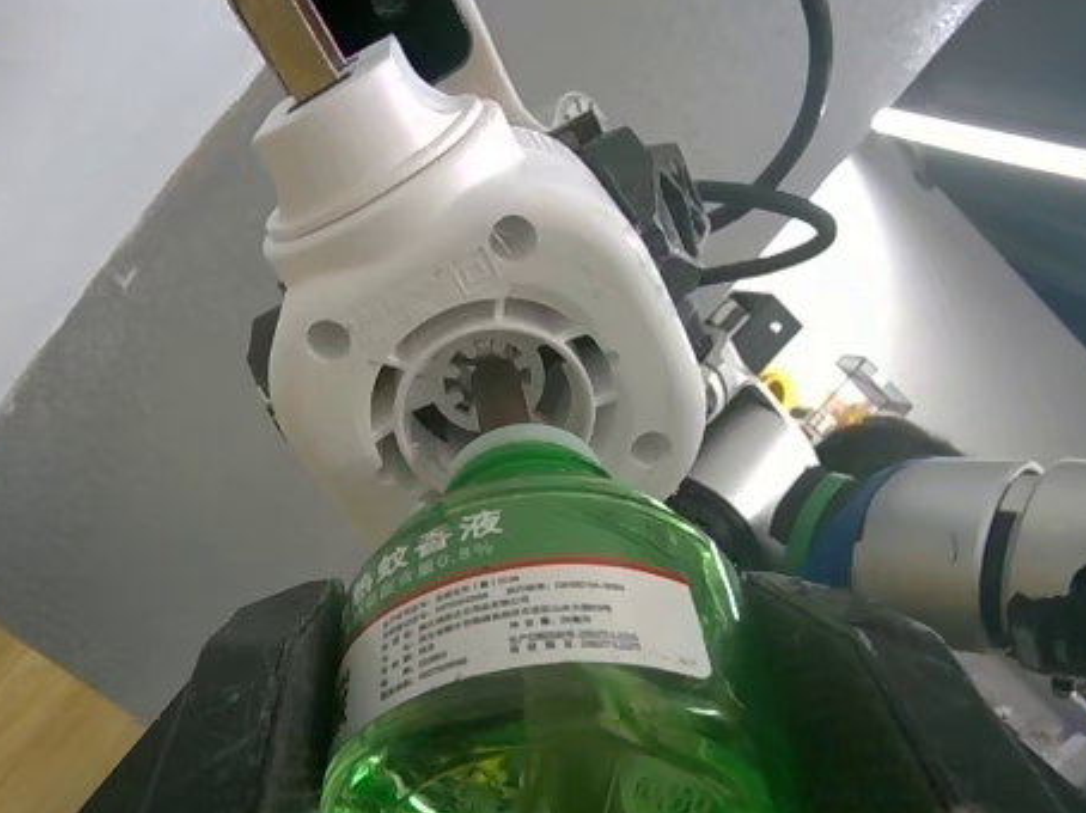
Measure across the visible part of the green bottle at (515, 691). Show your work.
Real size ≈ 3.4 cm
Endpoints: (338, 691), (737, 691)
Size in pixels = 737 - 338 = 399 px
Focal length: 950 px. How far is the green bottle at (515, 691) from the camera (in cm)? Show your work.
Depth = focal length × real size / size in pixels = 950 × 3.4 / 399 = 8.1 cm
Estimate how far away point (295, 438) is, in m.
0.129
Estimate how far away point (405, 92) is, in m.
0.114
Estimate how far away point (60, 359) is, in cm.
68.0
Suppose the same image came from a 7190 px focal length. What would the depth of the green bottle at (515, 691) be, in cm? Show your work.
Depth = focal length × real size / size in pixels = 7190 × 3.4 / 399 = 61.3 cm
